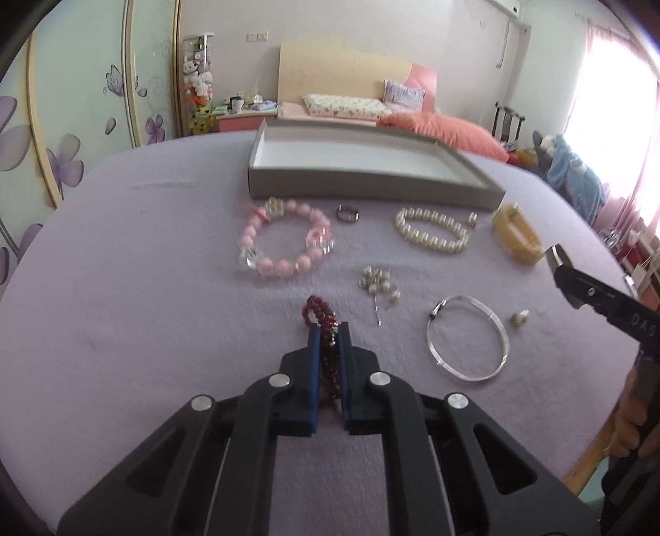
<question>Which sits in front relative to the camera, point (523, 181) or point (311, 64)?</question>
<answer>Point (523, 181).</answer>
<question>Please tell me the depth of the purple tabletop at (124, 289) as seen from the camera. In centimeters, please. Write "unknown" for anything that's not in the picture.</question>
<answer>Roughly 15.0 cm.</answer>
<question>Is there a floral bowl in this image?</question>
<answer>No.</answer>
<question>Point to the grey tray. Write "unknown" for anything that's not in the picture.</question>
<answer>(371, 186)</answer>
